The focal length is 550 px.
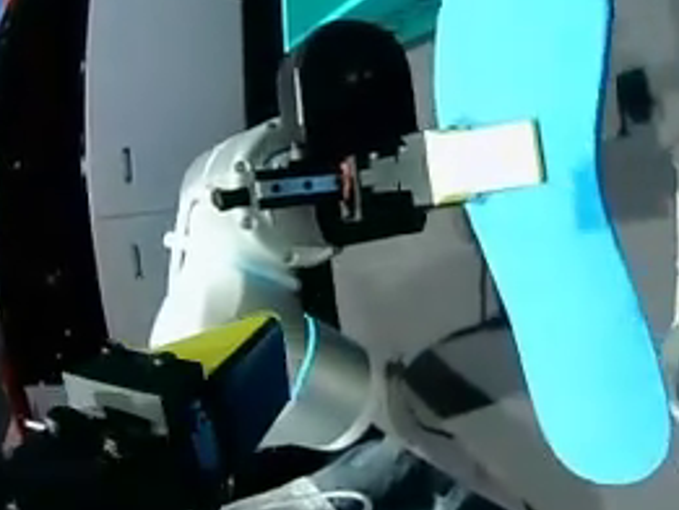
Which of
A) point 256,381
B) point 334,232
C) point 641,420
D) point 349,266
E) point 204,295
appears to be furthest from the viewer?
point 349,266

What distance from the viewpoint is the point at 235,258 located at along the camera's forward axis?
396 millimetres

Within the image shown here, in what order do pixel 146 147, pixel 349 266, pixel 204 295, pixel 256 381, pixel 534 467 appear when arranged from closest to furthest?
pixel 256 381 < pixel 204 295 < pixel 534 467 < pixel 349 266 < pixel 146 147

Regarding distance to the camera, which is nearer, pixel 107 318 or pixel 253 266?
pixel 253 266

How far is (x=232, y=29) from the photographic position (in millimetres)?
2525

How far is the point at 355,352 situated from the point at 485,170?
27.5 centimetres

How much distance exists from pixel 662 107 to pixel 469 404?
0.461m

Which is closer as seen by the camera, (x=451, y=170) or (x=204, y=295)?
(x=451, y=170)

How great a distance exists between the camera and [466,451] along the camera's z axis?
2.358ft

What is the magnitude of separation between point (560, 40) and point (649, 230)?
0.956 ft

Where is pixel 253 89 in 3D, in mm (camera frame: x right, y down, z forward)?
(-440, -781, 2609)

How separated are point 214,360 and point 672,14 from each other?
1.297ft

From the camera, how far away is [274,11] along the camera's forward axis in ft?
8.565

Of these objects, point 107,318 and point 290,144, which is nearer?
point 290,144

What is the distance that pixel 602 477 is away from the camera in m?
0.188

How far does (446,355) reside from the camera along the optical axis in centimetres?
71.7

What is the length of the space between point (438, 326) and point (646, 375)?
0.561 meters

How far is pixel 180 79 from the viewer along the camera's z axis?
2.445 metres

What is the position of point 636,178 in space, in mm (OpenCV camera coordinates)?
(234, -55, 390)

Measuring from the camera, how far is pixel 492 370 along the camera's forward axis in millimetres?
626

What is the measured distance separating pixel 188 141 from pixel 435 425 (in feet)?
6.717

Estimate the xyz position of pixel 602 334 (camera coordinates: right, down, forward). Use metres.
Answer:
(0.087, 0.030, 0.173)

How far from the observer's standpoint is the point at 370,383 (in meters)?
0.433
